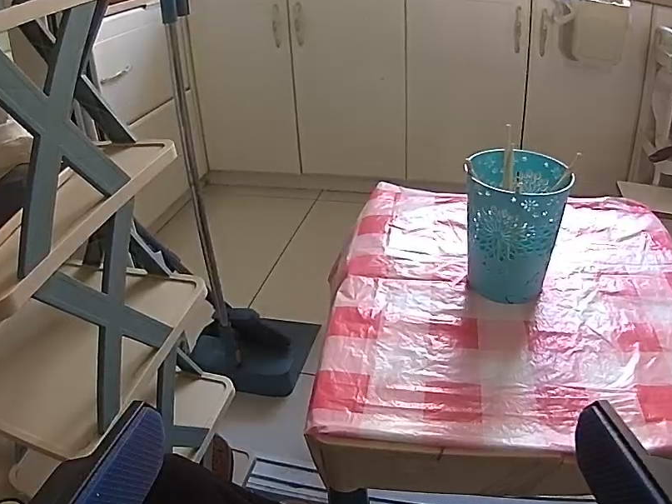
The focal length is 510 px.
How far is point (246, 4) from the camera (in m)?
1.477
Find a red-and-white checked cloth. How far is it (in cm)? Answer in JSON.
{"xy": [537, 362], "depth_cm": 53.8}
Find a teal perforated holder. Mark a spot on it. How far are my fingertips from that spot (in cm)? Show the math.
Where the fingertips would meet: pixel (365, 395), depth: about 13.1 cm
Teal perforated holder: pixel (516, 227), depth: about 55.8 cm
Ahead = object depth - fingertip depth = 55.8 - 13.1 = 42.7 cm
Right of the fingertips: about 16.9 cm
Down from the fingertips: about -7.3 cm
Distance = sqrt(ahead^2 + right^2 + down^2) = sqrt(42.7^2 + 16.9^2 + (-7.3)^2) = 46.5 cm
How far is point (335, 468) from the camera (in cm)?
49.1
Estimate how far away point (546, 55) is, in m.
1.377
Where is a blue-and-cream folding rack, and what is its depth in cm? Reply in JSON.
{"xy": [37, 187], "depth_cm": 28.4}
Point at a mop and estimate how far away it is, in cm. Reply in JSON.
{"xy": [246, 337], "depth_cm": 107.3}
